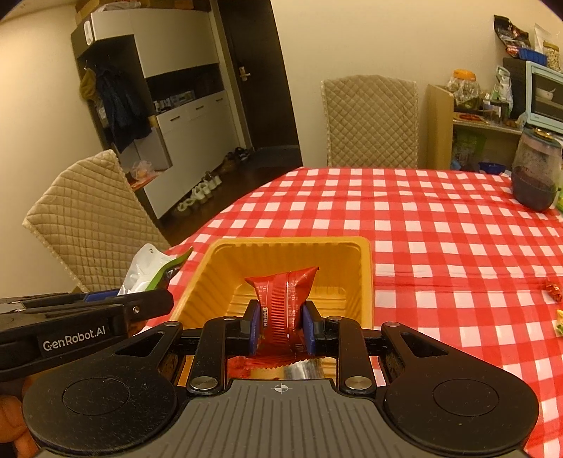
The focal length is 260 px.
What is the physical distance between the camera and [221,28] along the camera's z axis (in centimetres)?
226.4

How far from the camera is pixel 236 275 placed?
1.228ft

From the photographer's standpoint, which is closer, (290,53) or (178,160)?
(290,53)

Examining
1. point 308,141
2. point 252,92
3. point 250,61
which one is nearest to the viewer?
point 308,141

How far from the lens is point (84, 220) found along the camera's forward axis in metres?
0.676

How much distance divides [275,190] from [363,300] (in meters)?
0.414

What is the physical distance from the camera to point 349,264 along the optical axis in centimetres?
32.1

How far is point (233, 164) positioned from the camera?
110.61 inches

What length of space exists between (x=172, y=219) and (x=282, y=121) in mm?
1744

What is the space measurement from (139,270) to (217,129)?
287.3cm

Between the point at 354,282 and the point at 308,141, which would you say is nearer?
the point at 354,282

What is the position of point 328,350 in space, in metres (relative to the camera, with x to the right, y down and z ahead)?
(0.018, 0.040, 0.093)

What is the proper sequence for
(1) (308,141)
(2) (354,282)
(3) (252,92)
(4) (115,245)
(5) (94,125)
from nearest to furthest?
(2) (354,282), (4) (115,245), (1) (308,141), (5) (94,125), (3) (252,92)

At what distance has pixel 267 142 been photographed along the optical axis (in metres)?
3.186

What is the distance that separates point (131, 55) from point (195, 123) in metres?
0.988

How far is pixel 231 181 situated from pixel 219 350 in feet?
8.822

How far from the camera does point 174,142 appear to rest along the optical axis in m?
2.097

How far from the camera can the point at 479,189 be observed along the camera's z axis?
0.465m

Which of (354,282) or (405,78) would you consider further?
(405,78)

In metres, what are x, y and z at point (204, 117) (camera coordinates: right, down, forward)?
(-0.801, -1.304, 2.430)

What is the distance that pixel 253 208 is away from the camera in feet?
1.818

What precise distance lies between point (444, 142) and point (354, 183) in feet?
2.241

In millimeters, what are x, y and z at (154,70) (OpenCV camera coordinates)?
(-1085, -1472, 1695)
